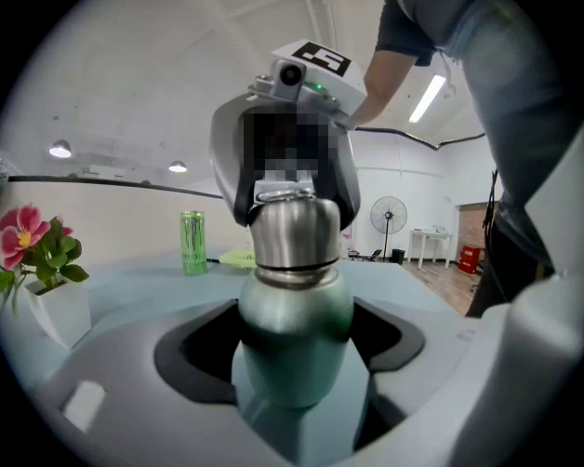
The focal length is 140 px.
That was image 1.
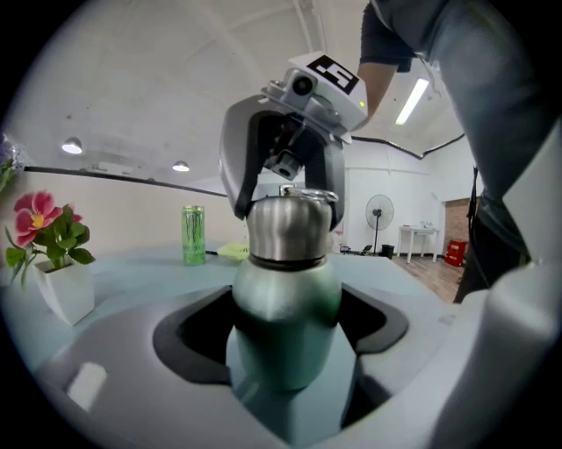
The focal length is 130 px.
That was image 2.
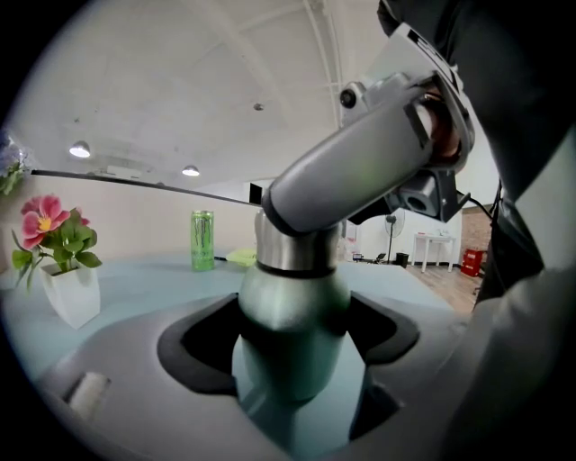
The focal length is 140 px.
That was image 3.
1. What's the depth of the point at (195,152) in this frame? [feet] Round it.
13 feet
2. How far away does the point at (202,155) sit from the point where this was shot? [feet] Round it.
14 feet
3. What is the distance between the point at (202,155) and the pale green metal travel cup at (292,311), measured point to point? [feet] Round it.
20 feet
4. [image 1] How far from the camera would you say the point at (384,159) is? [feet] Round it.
9 feet
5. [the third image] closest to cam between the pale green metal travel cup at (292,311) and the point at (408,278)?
the pale green metal travel cup at (292,311)
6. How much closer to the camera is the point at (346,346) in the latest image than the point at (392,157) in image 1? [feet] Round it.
8 feet
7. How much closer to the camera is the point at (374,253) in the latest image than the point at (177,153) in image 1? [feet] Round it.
3 feet
